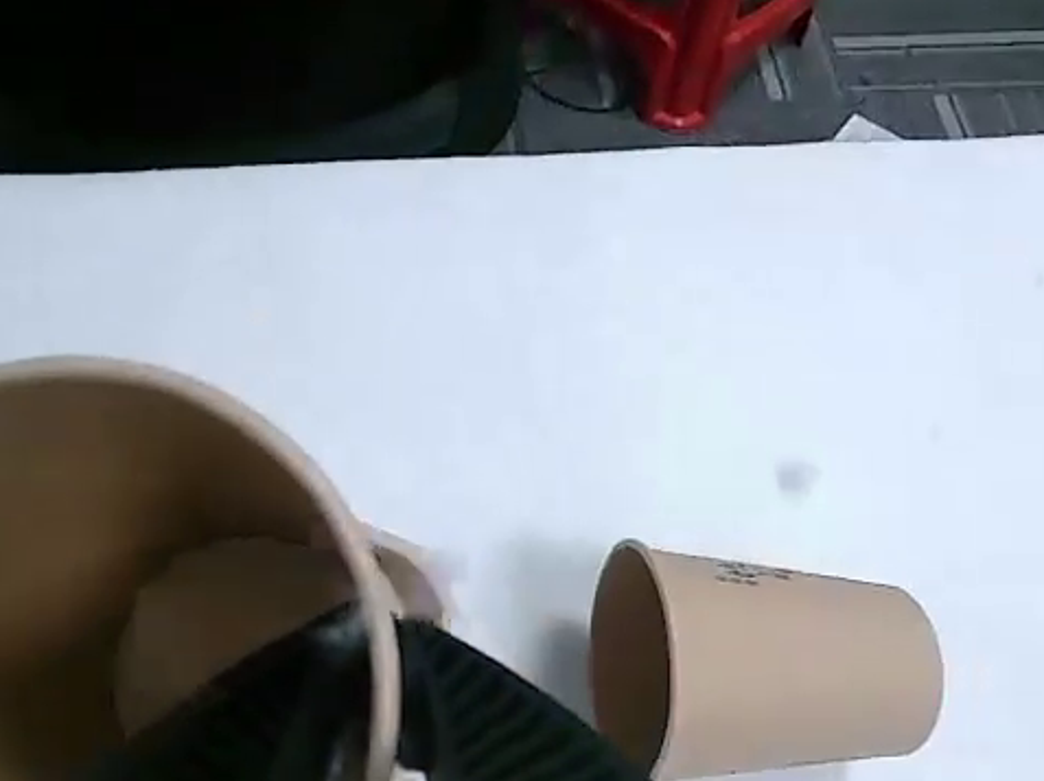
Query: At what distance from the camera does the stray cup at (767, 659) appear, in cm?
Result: 26.5 cm
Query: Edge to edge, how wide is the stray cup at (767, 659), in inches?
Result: 2.3 in
